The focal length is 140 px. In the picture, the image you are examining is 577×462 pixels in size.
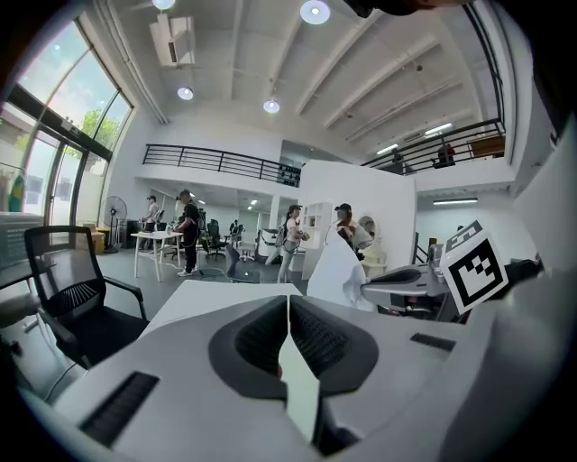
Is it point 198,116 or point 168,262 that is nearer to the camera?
point 168,262

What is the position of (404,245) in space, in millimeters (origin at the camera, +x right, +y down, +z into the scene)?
(1768, 271, 1706)

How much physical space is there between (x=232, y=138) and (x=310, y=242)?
505.5 cm

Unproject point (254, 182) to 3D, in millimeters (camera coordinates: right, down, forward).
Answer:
(-1318, -1784, 5119)

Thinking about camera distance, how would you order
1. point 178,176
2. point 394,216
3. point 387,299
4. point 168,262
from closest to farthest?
point 387,299, point 394,216, point 168,262, point 178,176

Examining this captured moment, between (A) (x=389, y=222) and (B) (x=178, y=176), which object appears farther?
(B) (x=178, y=176)

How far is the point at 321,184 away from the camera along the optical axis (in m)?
4.10

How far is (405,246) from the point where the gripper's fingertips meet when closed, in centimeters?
238.0

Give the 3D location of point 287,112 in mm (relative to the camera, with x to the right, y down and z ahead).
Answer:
(-58, -5644, 5472)

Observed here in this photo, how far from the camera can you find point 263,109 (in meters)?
5.05

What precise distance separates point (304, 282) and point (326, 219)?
1677mm

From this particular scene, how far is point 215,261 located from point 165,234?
6.056ft

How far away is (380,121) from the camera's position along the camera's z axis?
465.6 centimetres

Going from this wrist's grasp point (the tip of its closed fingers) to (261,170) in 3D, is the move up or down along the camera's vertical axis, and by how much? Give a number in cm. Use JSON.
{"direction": "up", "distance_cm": 235.5}

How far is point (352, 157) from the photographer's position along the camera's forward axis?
707.3 centimetres

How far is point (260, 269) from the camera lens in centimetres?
381.5

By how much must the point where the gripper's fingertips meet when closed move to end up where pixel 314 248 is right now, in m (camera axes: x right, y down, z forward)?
(0.639, 0.460, 3.248)

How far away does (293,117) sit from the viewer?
5626mm

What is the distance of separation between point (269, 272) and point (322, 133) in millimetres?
7195

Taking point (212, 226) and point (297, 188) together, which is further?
point (297, 188)

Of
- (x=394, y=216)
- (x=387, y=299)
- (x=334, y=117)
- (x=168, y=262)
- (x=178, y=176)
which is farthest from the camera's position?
(x=334, y=117)

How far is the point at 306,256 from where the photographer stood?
327.4cm

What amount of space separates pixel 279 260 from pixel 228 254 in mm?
3180

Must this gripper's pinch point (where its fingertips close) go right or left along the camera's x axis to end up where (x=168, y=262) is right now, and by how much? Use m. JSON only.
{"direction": "left", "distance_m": 3.198}

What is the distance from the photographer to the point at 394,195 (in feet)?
6.35

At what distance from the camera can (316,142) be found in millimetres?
6194

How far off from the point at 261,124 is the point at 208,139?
7.682 feet
